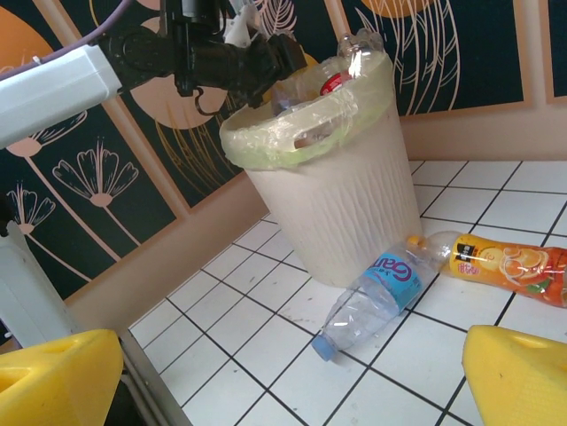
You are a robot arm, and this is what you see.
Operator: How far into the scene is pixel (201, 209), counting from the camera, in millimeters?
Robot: Approx. 901 millimeters
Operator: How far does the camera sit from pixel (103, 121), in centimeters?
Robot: Approx. 74.1 centimeters
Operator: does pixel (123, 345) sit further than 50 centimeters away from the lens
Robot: Yep
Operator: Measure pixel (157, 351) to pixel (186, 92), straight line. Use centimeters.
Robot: Approx. 46.6 centimeters
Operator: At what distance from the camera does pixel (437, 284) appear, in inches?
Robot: Approx. 19.5 inches
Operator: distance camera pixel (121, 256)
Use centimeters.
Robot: Approx. 79.4 centimeters
